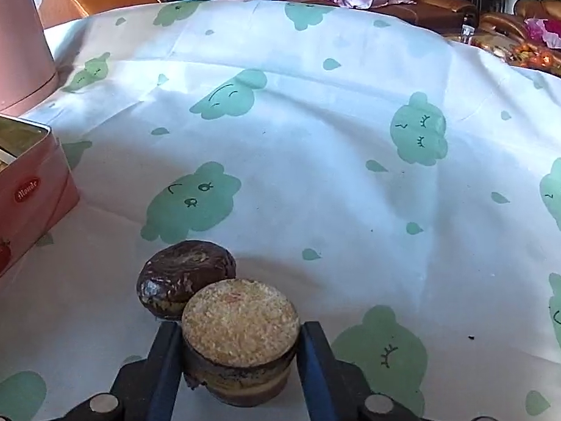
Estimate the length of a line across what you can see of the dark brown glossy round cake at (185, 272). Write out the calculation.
Actual size ≈ 3.8 cm
Opposite edges: (143, 305), (220, 246)
Apparent size = √((220 - 143)² + (305 - 246)²) = 97 px
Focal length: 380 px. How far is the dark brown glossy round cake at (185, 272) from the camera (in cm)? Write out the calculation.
Depth = focal length · actual size / apparent size = 380 · 3.8 / 97 = 14.9 cm
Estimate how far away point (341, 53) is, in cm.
26.3
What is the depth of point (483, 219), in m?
0.18
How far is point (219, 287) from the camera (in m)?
0.12
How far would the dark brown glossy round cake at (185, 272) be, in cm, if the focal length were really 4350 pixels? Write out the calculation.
Depth = focal length · actual size / apparent size = 4350 · 3.8 / 97 = 170.4 cm
